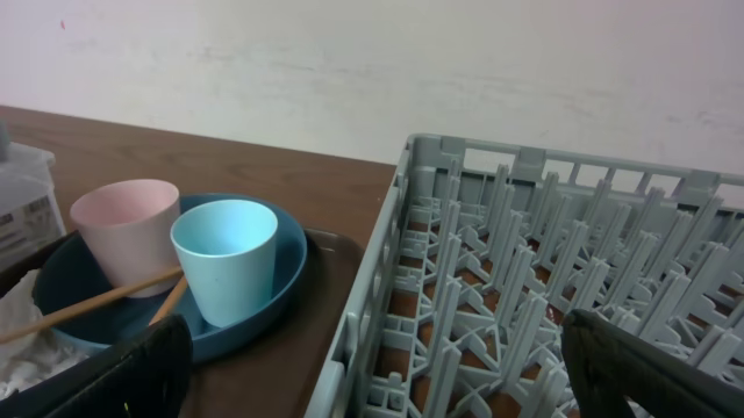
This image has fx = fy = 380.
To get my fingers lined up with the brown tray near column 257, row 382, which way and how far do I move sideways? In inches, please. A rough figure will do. Left: 3in.
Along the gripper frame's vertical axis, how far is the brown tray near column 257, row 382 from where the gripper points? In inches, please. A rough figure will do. Down: 6in.
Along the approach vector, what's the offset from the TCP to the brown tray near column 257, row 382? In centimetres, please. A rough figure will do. 12cm.
